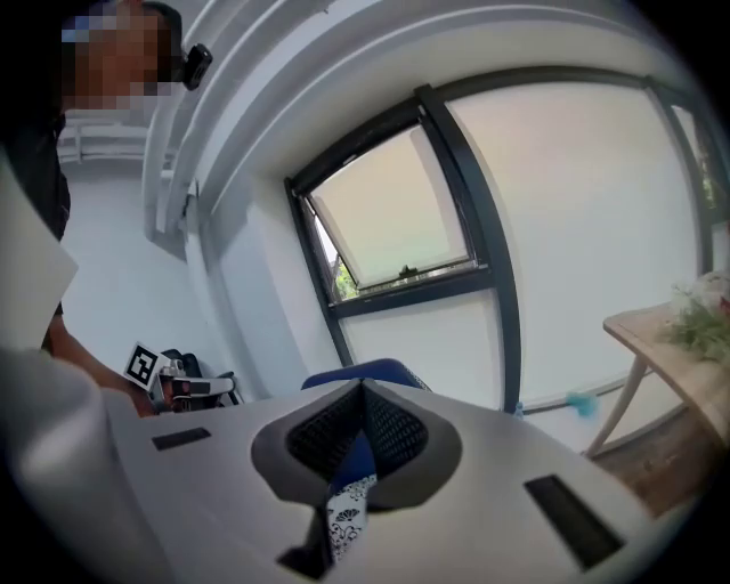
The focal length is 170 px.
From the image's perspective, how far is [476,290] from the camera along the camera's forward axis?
0.613 m

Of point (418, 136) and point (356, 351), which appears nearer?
point (418, 136)

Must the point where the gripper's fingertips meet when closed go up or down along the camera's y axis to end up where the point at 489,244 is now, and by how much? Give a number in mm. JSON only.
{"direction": "up", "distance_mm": 223}

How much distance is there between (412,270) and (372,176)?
0.577 meters

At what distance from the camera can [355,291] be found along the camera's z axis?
1200 mm

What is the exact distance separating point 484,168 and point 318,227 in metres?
0.905

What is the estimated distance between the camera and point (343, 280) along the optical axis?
1132 mm

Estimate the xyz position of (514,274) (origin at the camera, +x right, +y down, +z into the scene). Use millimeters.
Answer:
(571, -67, 539)

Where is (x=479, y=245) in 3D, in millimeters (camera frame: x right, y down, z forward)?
(428, -173, 571)

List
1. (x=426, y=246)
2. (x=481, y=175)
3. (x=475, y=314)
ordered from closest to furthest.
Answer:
(x=481, y=175)
(x=475, y=314)
(x=426, y=246)

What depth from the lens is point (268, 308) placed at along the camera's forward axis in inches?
31.28

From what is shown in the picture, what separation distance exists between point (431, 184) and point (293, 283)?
85.1 centimetres

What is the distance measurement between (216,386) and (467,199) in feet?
2.832

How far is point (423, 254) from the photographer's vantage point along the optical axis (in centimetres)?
94.0

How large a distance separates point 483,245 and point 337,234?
2.710 ft

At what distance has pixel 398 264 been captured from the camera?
1022mm

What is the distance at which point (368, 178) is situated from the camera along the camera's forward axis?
2.711 feet

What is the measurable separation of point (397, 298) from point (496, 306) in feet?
1.410

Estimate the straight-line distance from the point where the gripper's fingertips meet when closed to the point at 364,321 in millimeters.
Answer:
829

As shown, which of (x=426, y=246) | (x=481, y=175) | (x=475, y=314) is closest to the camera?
(x=481, y=175)

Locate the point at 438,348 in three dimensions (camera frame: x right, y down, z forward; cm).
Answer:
(35.4, 27.8, 78.3)

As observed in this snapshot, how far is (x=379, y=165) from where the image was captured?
775mm

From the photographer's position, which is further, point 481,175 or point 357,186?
point 357,186

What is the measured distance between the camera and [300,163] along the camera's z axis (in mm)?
780

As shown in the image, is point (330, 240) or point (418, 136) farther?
point (330, 240)

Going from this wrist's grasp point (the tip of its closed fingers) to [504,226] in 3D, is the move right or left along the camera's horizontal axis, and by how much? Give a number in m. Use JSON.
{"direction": "right", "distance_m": 0.524}

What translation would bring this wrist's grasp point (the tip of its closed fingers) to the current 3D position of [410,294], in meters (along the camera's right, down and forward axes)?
(0.200, -0.039, 0.635)
